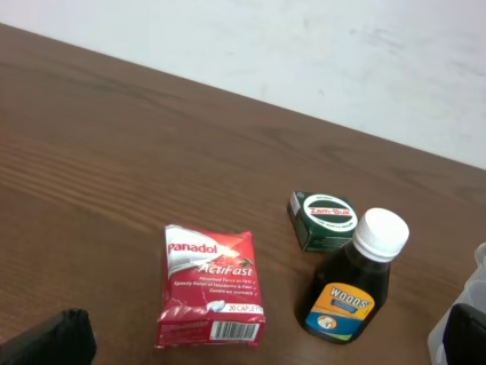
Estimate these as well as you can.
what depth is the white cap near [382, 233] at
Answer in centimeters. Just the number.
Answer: 22.3
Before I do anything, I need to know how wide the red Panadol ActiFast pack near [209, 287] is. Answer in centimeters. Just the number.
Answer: 6.5
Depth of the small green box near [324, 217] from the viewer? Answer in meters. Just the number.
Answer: 0.359
